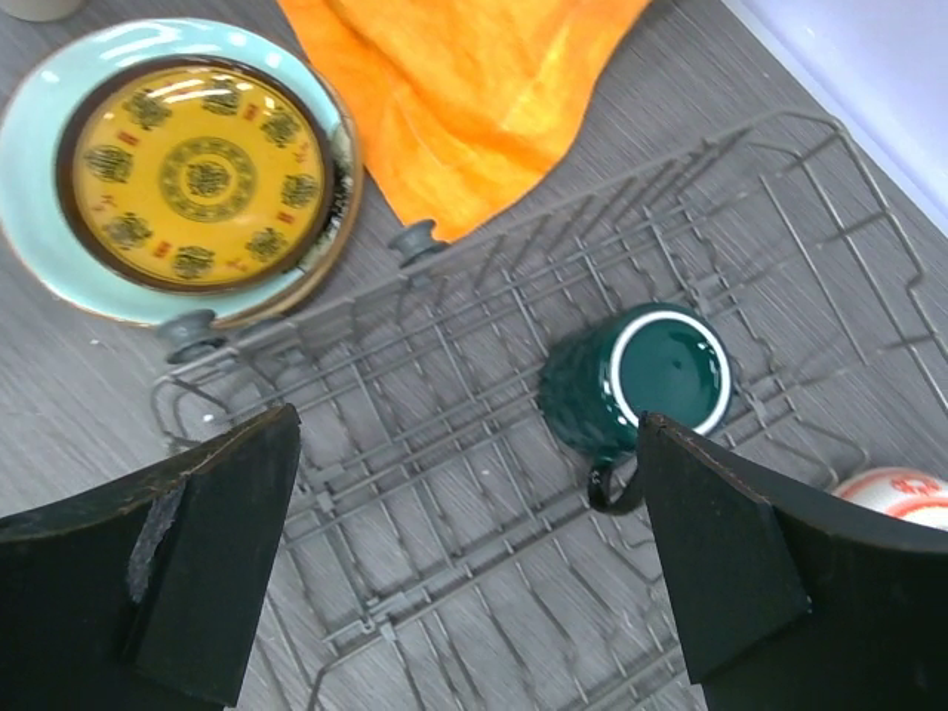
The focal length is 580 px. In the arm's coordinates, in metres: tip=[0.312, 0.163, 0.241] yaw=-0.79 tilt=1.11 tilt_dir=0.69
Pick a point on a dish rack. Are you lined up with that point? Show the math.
Dish rack: at (449, 573)
Spot straight below the gripper: (405, 462)
Offset right in the image: about 0.031 m
Offset up in the image: about -0.067 m
Image right, in the arm's axes = (cos(yaw), sin(yaw)) = (cos(-0.79), sin(-0.79)) = (0.704, -0.710)
Image up, in the arm's axes = (-sin(yaw), cos(yaw)) = (0.710, 0.704)
Move = offset right * image right + offset up * image up = 0.031 * (0.704, -0.710) + (-0.067) * (0.710, 0.704) = (-0.026, -0.069) m
Target = tip + move = (0.312, 0.163) + (-0.026, -0.069) = (0.286, 0.094) m
Distance to move = sqrt((-0.026)^2 + (-0.069)^2) = 0.074 m
Lined up (within 0.02 m)? 0.074 >= 0.02, so no
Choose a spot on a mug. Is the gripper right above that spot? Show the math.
Mug: at (656, 359)
Spot straight below the gripper: (405, 462)
Offset right in the image: about 0.123 m
Offset up in the image: about 0.051 m
Image right, in the arm's axes = (cos(yaw), sin(yaw)) = (cos(-0.79), sin(-0.79)) = (0.704, -0.710)
Image up, in the arm's axes = (-sin(yaw), cos(yaw)) = (0.710, 0.704)
Move = offset right * image right + offset up * image up = 0.123 * (0.704, -0.710) + 0.051 * (0.710, 0.704) = (0.123, -0.051) m
Target = tip + move = (0.312, 0.163) + (0.123, -0.051) = (0.435, 0.112) m
Distance to move = sqrt(0.123^2 + (-0.051)^2) = 0.133 m
Lined up (within 0.02 m)? 0.133 >= 0.02, so no
